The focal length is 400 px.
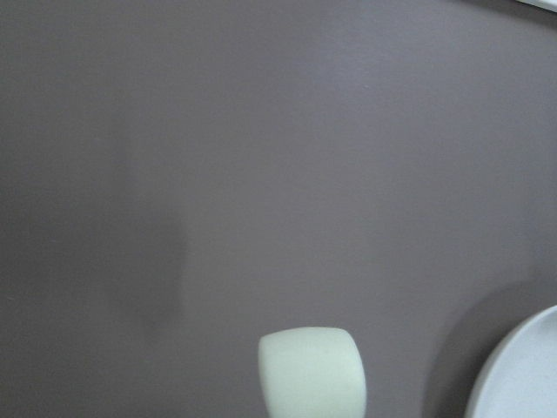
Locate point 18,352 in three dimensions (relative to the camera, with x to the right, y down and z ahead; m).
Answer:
(-0.143, 0.078, 0.222)

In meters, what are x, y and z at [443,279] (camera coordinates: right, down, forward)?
(0.119, 0.050, 0.293)

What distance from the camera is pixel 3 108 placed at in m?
0.232

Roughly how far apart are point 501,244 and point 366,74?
0.541 feet

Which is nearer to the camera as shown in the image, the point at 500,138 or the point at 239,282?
the point at 239,282

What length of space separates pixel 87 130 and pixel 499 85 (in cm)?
30.9

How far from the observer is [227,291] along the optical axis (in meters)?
0.254

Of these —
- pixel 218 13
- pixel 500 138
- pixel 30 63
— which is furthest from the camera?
pixel 500 138

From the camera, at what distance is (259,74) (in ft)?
0.902

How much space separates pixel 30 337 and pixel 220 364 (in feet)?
0.353

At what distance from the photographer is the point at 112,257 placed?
0.239 meters

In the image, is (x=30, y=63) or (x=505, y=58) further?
(x=505, y=58)

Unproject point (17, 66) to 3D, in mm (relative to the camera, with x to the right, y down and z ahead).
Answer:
(-153, -85, 237)

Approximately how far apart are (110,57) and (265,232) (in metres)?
0.145

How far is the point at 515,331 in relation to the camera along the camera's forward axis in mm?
277

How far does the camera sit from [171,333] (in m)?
0.243

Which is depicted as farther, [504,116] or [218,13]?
[504,116]

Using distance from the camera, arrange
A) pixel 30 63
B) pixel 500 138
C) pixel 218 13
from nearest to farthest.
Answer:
pixel 30 63 < pixel 218 13 < pixel 500 138

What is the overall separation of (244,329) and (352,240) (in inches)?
3.70

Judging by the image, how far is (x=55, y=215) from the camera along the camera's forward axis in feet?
0.766

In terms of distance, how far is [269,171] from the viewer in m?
0.269

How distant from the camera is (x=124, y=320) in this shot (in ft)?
0.778

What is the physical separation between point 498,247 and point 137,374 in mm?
268
